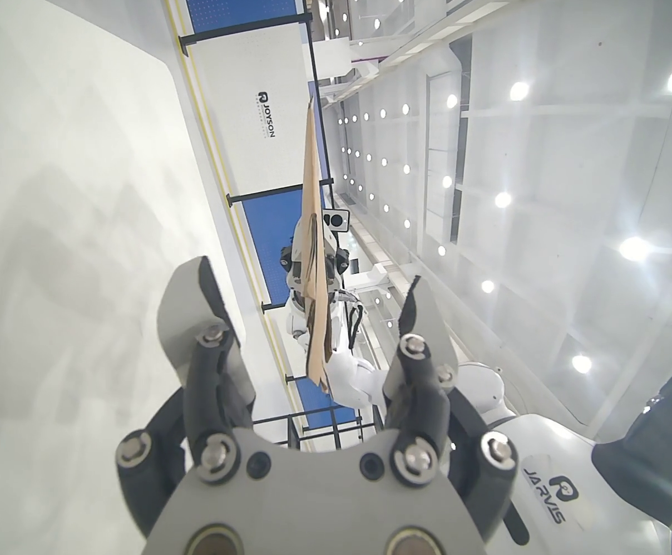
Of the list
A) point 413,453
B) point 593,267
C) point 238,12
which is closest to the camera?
point 413,453

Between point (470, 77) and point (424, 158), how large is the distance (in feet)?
5.047

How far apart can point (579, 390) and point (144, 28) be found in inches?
223.93

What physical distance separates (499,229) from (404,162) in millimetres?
2874

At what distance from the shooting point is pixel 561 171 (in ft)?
10.376

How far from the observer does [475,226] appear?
15.229 feet

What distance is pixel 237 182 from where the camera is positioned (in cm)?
272.2

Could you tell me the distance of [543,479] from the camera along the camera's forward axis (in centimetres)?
34.8

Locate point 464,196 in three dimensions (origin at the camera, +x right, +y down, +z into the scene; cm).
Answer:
(223.6, -140.1, 471.9)

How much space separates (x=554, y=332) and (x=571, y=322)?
11.95 inches

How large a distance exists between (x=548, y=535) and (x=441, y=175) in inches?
226.13

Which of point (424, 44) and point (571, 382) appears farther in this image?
point (424, 44)

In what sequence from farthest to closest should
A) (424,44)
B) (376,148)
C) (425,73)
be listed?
1. (376,148)
2. (425,73)
3. (424,44)

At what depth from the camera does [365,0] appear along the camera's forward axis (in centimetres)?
525.3

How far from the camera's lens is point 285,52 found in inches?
88.23

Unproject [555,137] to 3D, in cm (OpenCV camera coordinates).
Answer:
(260.1, -165.1, 313.9)

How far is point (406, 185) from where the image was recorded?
6.237 meters

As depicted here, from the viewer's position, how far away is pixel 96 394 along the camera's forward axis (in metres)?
0.190

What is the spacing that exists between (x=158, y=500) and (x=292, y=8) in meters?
3.110

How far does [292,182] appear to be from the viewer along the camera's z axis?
278.2cm

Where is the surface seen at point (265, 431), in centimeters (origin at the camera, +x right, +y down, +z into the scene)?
(-70.2, 153.9, 258.6)

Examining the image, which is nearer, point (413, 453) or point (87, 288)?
point (413, 453)

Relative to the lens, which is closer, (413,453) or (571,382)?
(413,453)
